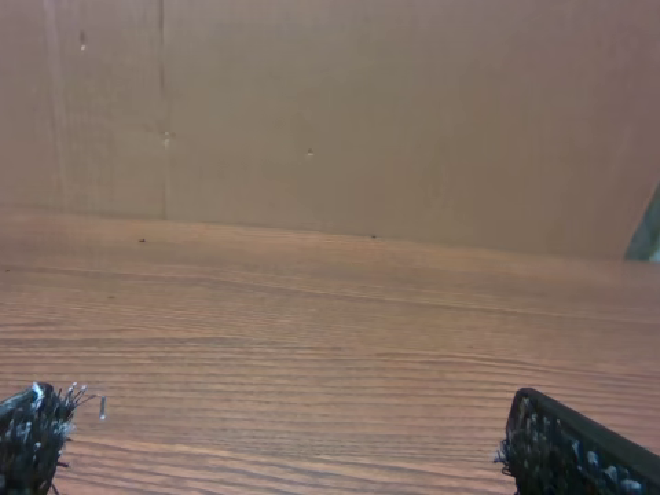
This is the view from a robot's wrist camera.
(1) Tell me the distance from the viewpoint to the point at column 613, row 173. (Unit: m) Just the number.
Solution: 0.630
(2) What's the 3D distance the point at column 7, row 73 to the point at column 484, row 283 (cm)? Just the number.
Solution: 64.7
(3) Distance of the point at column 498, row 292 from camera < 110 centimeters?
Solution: Yes
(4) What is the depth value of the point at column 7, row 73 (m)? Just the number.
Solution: 0.525
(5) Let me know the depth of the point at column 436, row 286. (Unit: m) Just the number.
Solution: 0.532
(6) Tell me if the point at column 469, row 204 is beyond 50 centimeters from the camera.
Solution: Yes
